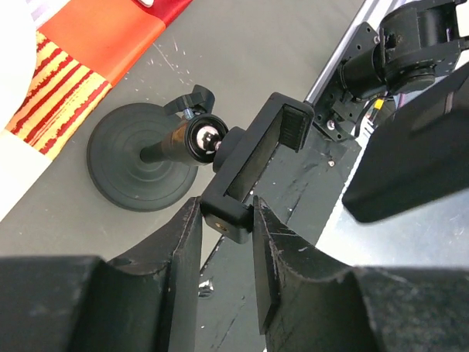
The gripper's remaining advance to be level with the black clamp stand @ (146, 152) is 4.5 inches.
Measured left/right from the fingertips, the black clamp stand @ (146, 152) sits 3.1 inches to the left.
